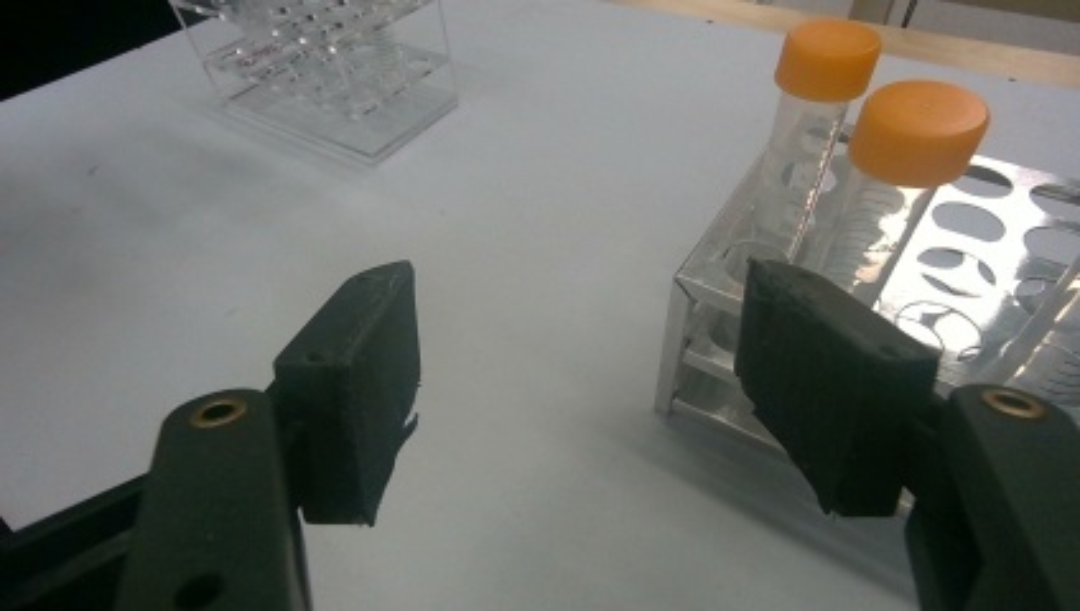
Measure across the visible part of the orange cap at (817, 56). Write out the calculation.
Physical span ≈ 2.0 cm
Opposite edges: (786, 47), (871, 73)
Apparent span = √((871 - 786)² + (73 - 47)²) = 89 px
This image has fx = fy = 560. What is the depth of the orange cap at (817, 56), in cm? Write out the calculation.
Depth = focal length × physical span / apparent span = 560 × 2.0 / 89 = 12.6 cm
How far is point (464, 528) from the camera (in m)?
0.185
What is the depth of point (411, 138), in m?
0.342
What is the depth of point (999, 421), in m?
0.063
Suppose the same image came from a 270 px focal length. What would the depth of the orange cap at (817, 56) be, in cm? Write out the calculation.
Depth = focal length × physical span / apparent span = 270 × 2.0 / 89 = 6.1 cm
